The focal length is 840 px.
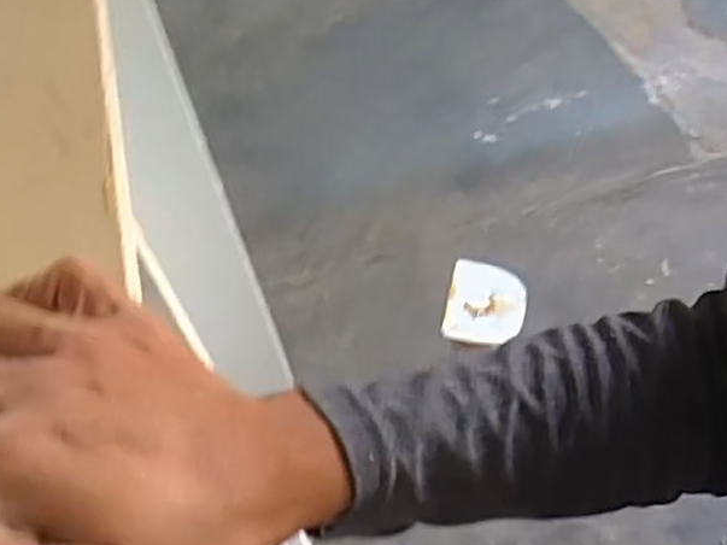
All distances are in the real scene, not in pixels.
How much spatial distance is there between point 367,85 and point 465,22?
11.33 inches

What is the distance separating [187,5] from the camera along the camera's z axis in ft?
6.636

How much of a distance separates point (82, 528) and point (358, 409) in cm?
9.7

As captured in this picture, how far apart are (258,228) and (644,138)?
2.852 feet

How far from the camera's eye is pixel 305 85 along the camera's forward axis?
2080 millimetres

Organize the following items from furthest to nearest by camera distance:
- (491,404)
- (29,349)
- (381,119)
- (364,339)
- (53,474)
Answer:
(381,119) → (364,339) → (491,404) → (29,349) → (53,474)

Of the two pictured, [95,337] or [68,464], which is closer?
[68,464]

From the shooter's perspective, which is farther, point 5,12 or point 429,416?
point 5,12

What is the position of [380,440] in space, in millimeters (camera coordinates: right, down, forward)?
(6, 59, 294)

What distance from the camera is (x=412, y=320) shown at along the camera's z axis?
5.600ft

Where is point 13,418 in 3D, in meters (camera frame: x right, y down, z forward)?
(-0.103, 0.044, 0.265)

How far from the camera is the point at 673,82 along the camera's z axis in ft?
6.224

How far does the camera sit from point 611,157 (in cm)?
181.7

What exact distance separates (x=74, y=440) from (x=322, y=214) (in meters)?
1.531

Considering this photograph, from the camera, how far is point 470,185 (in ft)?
5.910

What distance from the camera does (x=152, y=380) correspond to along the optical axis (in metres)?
0.291

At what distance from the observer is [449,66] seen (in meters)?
2.051

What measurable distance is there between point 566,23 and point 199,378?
6.483 feet

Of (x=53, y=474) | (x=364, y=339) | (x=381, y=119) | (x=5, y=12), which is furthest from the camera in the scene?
(x=381, y=119)

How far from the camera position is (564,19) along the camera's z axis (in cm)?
207.9

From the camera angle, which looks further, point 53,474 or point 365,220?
point 365,220

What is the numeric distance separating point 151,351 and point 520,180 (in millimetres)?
1560

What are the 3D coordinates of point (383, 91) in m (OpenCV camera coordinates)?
(0.054, -0.440, 2.067)
